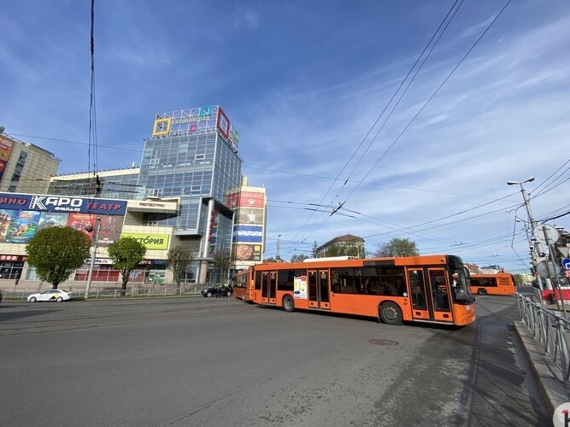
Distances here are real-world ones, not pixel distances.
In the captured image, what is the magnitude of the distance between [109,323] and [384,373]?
1179cm

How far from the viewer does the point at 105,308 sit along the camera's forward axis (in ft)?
67.0

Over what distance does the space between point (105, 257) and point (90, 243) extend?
14.6 meters

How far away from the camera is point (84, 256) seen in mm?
34978

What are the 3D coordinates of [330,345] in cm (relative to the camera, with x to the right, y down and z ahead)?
(131, 382, 830)

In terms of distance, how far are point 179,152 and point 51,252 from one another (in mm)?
36368

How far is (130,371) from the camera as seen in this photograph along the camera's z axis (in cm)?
574

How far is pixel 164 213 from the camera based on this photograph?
58.5 meters

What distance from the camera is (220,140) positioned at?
64744 millimetres

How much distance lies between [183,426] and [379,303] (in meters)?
11.1

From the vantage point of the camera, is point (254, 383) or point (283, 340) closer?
point (254, 383)

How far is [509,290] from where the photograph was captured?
3712cm

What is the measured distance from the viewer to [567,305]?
1975 cm

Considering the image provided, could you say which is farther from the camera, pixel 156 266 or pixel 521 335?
pixel 156 266

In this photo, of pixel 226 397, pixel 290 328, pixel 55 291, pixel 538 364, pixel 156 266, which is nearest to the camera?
pixel 226 397

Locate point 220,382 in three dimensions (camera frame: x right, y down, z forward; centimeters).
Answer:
(-117, 304, 520)

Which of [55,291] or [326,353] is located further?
[55,291]

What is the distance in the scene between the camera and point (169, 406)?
13.7 feet

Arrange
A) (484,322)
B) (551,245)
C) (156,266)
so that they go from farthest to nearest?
(156,266)
(484,322)
(551,245)

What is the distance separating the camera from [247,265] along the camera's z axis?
205 feet

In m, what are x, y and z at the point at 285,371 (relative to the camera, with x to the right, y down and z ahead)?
(0.02, 3.23, 5.89)

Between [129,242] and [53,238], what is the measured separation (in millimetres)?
8865

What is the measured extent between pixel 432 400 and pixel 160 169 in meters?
67.1
